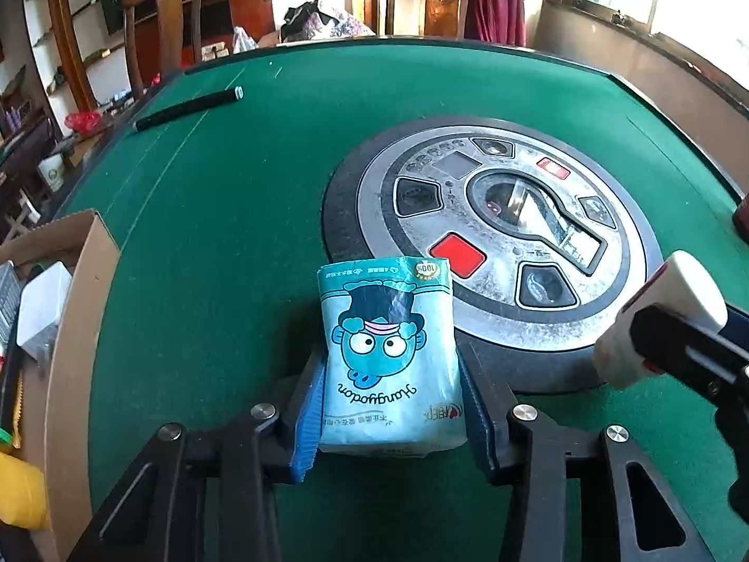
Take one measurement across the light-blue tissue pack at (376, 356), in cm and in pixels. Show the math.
Actual size ≈ 4.3 cm
Endpoints: (328, 357), (456, 356)
Apparent size = √((456 - 328)² + (357 - 356)²) = 128 px
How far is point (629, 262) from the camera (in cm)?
16.1
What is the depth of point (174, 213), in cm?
18.0
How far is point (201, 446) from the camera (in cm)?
6.5
